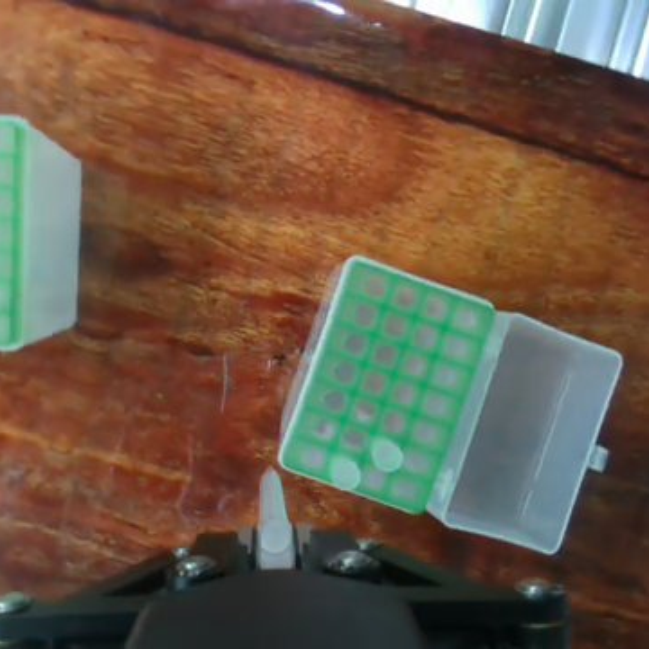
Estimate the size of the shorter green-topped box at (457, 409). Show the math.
Actual size ≈ 18.6 cm
Endpoints: (305, 356), (603, 460)
Size in pixels = √((603 − 305)² + (460 − 356)²) = 316 px
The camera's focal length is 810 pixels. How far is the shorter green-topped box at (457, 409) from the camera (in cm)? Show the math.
Depth = focal length × actual size / size in pixels = 810 × 18.6 / 316 = 47.7 cm
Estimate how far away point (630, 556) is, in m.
0.594
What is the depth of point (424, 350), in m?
0.446
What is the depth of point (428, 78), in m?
0.571
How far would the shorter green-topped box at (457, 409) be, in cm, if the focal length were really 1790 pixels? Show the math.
Depth = focal length × actual size / size in pixels = 1790 × 18.6 / 316 = 105.4 cm
